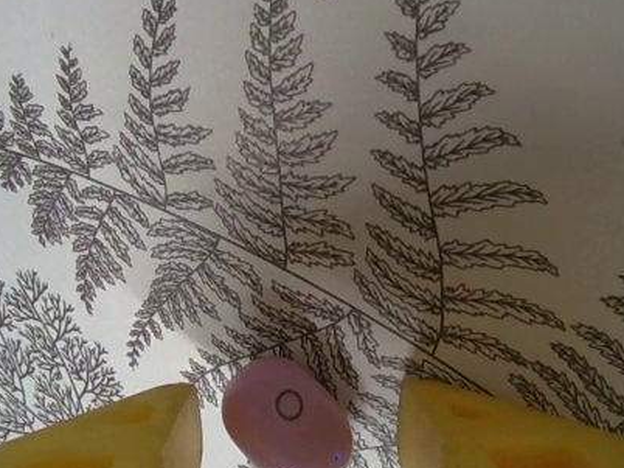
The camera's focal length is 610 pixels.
<question>how far r the fingers from the loose earbud at (286,426)
Answer in centimetres.</question>
<answer>0.6 cm.</answer>
